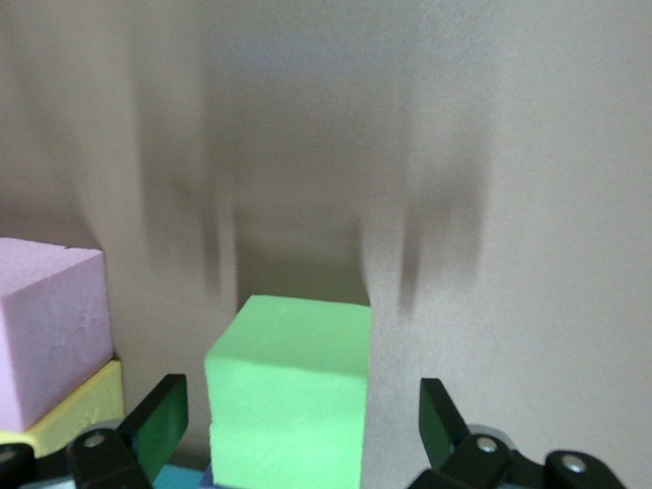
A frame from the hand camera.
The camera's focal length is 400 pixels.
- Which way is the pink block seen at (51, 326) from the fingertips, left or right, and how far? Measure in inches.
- left by 4.5 inches
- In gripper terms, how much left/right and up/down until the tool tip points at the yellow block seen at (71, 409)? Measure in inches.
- left by 4.4 inches / down by 0.6 inches
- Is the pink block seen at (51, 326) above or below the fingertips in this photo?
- above
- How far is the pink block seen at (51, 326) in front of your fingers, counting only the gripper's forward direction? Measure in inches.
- 0.5 inches
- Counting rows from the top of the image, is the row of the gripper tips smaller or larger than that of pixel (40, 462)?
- smaller
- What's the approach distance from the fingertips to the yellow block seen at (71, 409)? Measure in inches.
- 0.8 inches
